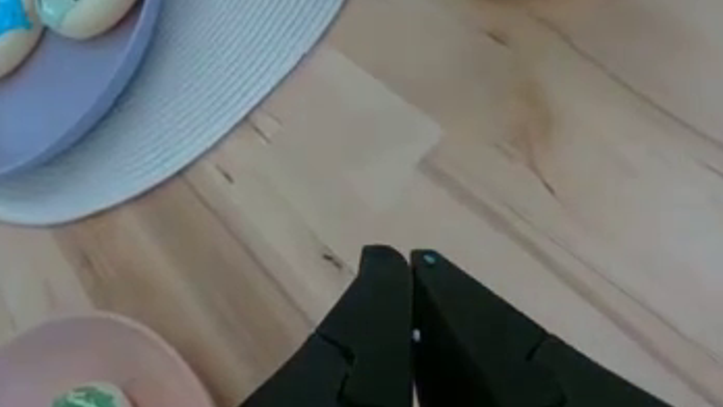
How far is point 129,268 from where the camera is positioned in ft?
1.10

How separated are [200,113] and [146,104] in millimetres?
41

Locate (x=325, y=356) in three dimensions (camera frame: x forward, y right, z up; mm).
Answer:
(71, -4, -16)

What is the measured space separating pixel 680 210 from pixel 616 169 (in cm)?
2.6

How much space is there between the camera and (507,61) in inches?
11.12

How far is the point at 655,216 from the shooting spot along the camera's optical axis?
237mm

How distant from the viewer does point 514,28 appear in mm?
286

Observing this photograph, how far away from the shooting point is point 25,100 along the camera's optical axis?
41.1 centimetres

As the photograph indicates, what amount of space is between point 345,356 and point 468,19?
25.2 cm

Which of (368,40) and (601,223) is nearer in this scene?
(601,223)

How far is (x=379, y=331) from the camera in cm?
7.7

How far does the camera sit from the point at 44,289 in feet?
1.17

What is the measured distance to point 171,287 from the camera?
319 millimetres

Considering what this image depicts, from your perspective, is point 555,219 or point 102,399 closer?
point 555,219

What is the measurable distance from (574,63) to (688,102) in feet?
0.15

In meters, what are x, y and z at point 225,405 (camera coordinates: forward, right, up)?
(0.285, -0.057, -0.084)

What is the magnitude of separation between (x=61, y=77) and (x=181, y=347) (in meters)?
0.20

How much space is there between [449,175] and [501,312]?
0.20 meters

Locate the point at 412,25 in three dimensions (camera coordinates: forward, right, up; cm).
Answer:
(31.0, 2.4, 8.3)

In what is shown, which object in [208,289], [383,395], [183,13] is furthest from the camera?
[183,13]

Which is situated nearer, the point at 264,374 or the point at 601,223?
the point at 601,223

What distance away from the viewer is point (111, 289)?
1.100ft

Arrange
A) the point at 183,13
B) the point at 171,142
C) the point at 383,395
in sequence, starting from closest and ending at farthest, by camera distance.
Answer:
the point at 383,395 < the point at 171,142 < the point at 183,13
